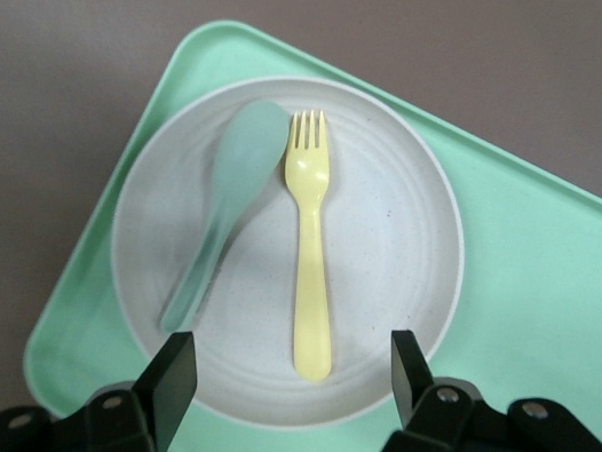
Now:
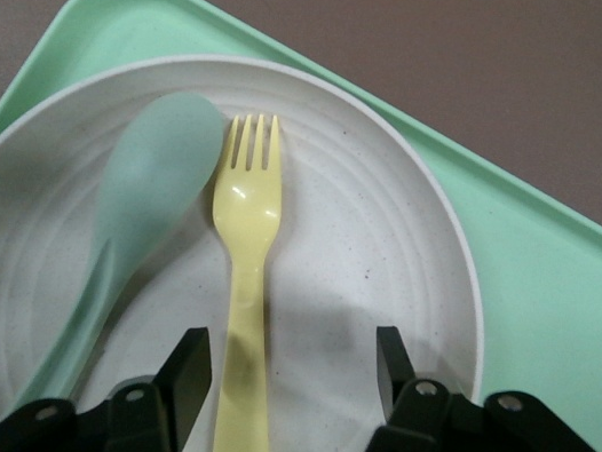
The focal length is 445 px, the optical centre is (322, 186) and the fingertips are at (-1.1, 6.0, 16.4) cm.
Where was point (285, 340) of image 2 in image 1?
[336, 259]
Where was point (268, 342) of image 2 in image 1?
[325, 261]
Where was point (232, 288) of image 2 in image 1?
[300, 228]
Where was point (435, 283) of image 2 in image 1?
[434, 217]
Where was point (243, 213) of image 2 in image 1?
[304, 177]
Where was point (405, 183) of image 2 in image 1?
[411, 151]
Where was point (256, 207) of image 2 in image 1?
[313, 173]
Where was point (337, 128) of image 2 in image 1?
[363, 117]
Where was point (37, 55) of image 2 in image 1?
[164, 82]
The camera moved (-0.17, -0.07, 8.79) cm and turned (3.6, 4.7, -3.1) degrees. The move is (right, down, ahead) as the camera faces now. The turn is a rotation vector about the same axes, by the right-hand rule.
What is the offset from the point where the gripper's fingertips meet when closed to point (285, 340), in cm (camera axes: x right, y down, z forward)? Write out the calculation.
In image 1: (336, 259)
Lens distortion: small
Corrected for the turn = (336, 259) rotated by (-3.6, -4.7, 3.1) degrees = (295, 288)
Disparity in y = 288 − 340 = -52 px
Pixels from centre = 288 − 186 = 102 px
Depth = (focal length × move down − pixels from centre × move ahead) / disparity = (445 × (-0.07) − 102 × 8.79) / (-52) = (-31.15 − 896.58) / (-52) = -927.73 / (-52) = 17.8 cm
Right of the camera = (x − centre x) × depth / focal length = (285 − 322) × 17.8 / 445 = -1.5 cm
Down from the camera = (y − centre y) × depth / focal length = (340 − 186) × 17.8 / 445 = 6.2 cm
From the fingertips = (right, down, depth) − fingertips = (-1.5, 6.2, 17.8) − (-1.1, 6.0, 16.4) = (-0.4, 0.2, 1.4) cm
Between the fingers? maybe
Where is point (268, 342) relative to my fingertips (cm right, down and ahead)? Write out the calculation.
In image 1: (325, 261)
Lens distortion: small
Corrected for the turn = (325, 261) rotated by (-3.6, -4.7, 3.1) degrees = (283, 289)
Disparity in y = 289 − 342 = -53 px
Pixels from centre = 289 − 186 = 103 px
Depth = (focal length × move down − pixels from centre × move ahead) / disparity = (445 × (-0.07) − 103 × 8.79) / (-53) = (-31.15 − 905.37) / (-53) = -936.52 / (-53) = 17.7 cm
Right of the camera = (x − centre x) × depth / focal length = (268 − 322) × 17.7 / 445 = -2.1 cm
Down from the camera = (y − centre y) × depth / focal length = (342 − 186) × 17.7 / 445 = 6.2 cm
From the fingertips = (right, down, depth) − fingertips = (-2.1, 6.2, 17.7) − (-1.1, 6.0, 16.4) = (-1.0, 0.2, 1.3) cm
Between the fingers? maybe
